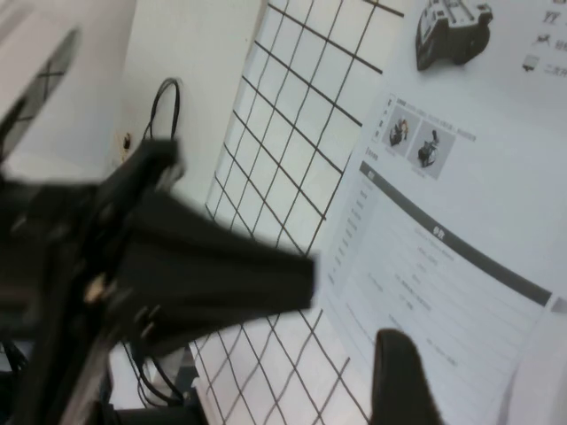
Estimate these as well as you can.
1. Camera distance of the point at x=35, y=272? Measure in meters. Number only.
0.21
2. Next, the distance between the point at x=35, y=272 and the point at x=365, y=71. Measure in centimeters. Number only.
29
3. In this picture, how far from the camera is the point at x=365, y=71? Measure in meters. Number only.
0.41
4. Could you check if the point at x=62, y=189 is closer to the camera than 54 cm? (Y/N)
Y.
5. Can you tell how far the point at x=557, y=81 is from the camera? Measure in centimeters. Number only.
27
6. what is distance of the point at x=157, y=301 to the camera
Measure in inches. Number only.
8
